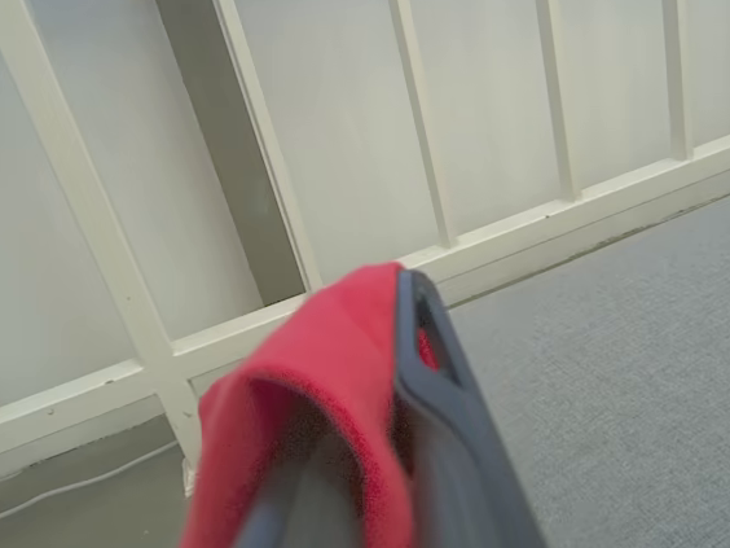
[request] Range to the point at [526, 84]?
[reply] 0.966 m
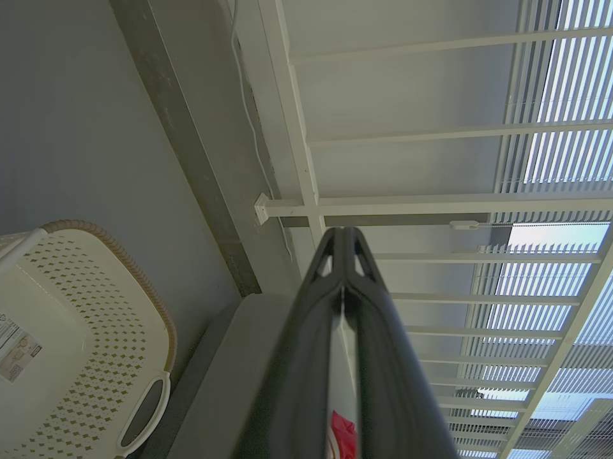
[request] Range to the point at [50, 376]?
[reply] 0.450 m
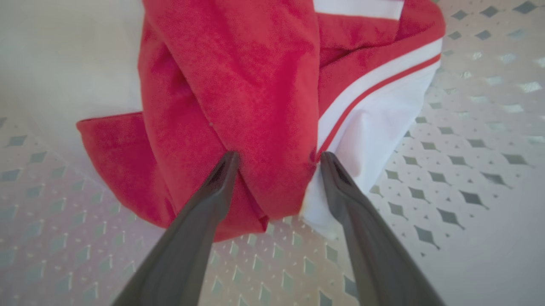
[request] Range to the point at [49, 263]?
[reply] 0.090 m
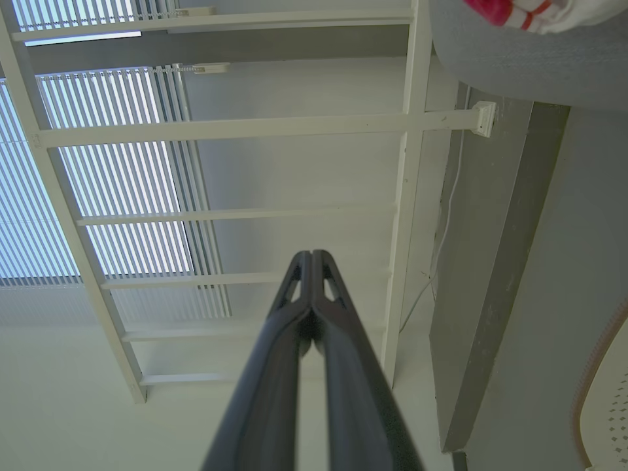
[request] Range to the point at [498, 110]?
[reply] 0.649 m
